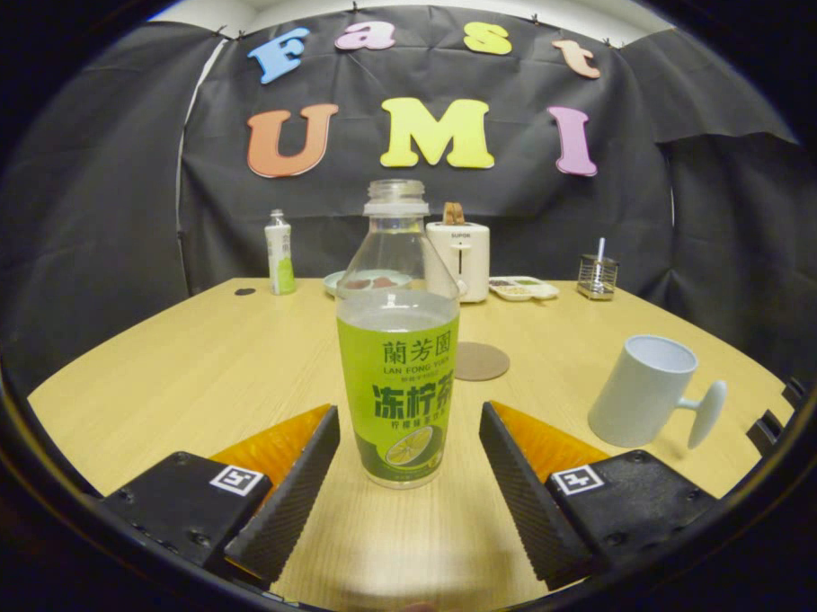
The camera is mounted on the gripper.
Input: If the bottle at (399,291) and the cup were swept leftward together in the camera's view, which of the bottle at (399,291) or the cup would be at the back, liable to be bumped from behind?
[a] the bottle [b] the cup
Output: [b]
Input: If this camera image were flipped horizontally once, which side of the cup would the bottle at (399,291) be on: left or right?
[a] right [b] left
Output: [a]
Input: If you crop this photo a little at a time from the top edge, which of the bottle at (399,291) or the cup gets cut off first?
[a] the bottle [b] the cup
Output: [a]
